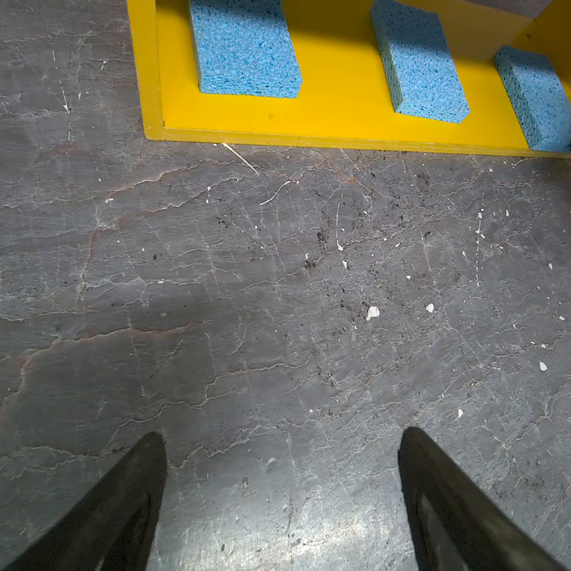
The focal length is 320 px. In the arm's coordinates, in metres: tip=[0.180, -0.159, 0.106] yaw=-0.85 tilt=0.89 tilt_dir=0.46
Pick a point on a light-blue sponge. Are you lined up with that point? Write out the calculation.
Light-blue sponge: pixel (543, 110)
Where the gripper would land if it went straight down: (232, 433)
Offset right in the picture ≈ 0.306 m
Offset up in the picture ≈ 0.286 m
Picture right, in the arm's axes = (cos(yaw), sin(yaw)) = (cos(-0.85), sin(-0.85)) = (0.660, -0.751)
Picture up, in the arm's axes = (-sin(yaw), cos(yaw)) = (0.751, 0.660)
Move = offset right × picture right + offset up × picture up = 0.306 × (0.660, -0.751) + 0.286 × (0.751, 0.660) = (0.417, -0.041) m
New position = tip + move = (0.180, -0.159) + (0.417, -0.041) = (0.597, -0.200) m
Distance to move = √(0.417² + (-0.041)²) = 0.419 m
Lined up (within 0.02 m)? 0.419 ≥ 0.02, so no
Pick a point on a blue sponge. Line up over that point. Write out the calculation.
Blue sponge: pixel (242, 40)
Where the gripper would land if it went straight down: (232, 433)
Offset right in the picture ≈ -0.014 m, after correcting for the viewing angle (in raw pixels, the point is right of the landing spot)
Offset up in the picture ≈ 0.249 m
Picture right, in the arm's axes = (cos(yaw), sin(yaw)) = (cos(-0.85), sin(-0.85)) = (0.660, -0.751)
Picture up, in the arm's axes = (-sin(yaw), cos(yaw)) = (0.751, 0.660)
Move = offset right × picture right + offset up × picture up = -0.014 × (0.660, -0.751) + 0.249 × (0.751, 0.660) = (0.178, 0.175) m
New position = tip + move = (0.180, -0.159) + (0.178, 0.175) = (0.358, 0.016) m
Distance to move = √(0.178² + 0.175²) = 0.250 m
Lined up already (within 0.02 m)? 0.250 ≥ 0.02, so no
